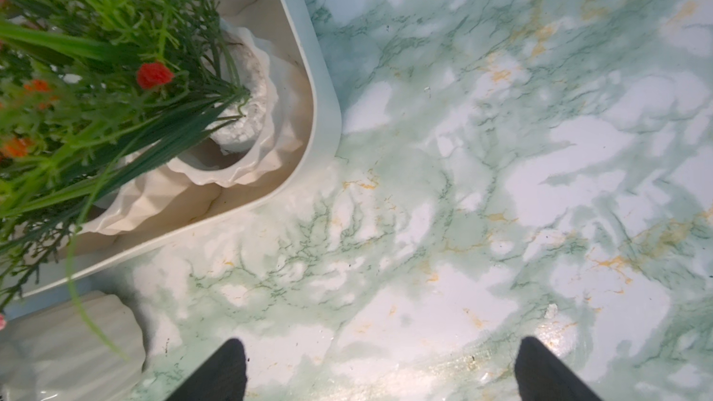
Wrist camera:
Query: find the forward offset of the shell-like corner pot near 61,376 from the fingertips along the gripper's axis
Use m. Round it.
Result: About 0.07 m
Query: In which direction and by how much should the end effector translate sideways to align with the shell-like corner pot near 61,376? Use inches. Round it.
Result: 8 in to the left
